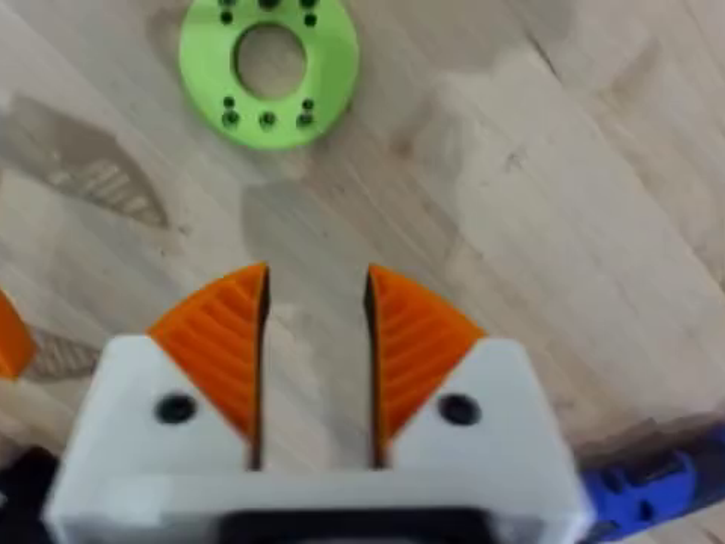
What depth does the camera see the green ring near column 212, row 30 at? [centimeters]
26.4 centimeters.
